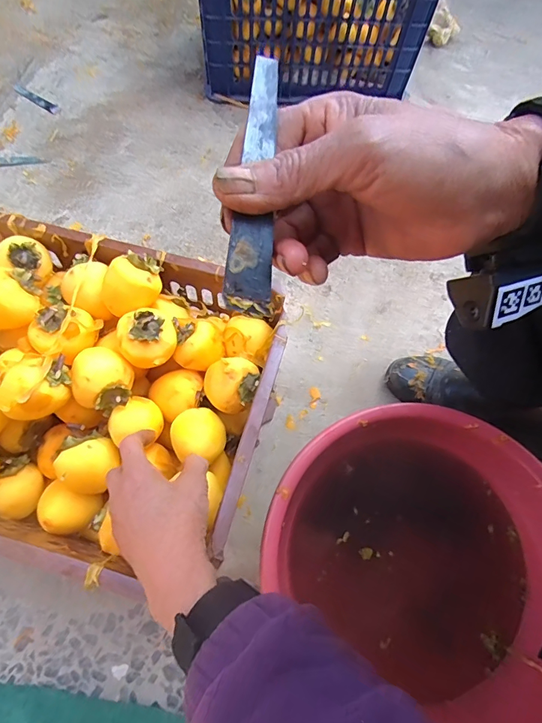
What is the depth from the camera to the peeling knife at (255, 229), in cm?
19.0
